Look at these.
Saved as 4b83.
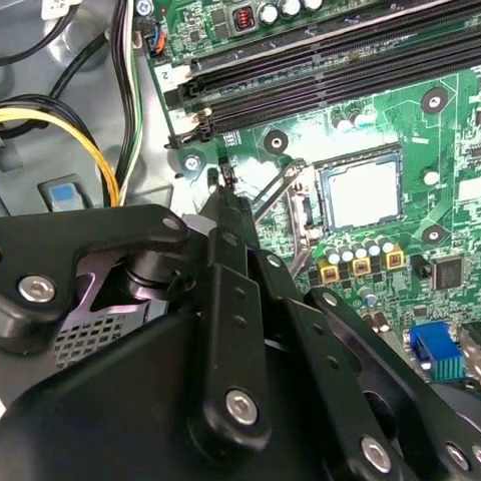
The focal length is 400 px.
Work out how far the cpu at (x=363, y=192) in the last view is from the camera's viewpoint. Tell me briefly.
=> The depth is 20.2cm.
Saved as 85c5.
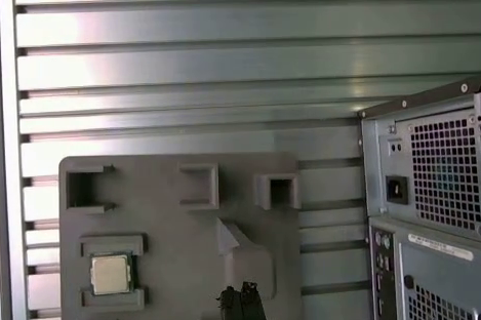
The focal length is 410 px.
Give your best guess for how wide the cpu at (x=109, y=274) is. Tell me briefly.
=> The cpu at (x=109, y=274): about 3.4cm.
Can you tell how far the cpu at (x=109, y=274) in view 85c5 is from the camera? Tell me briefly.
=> Around 35.0cm.
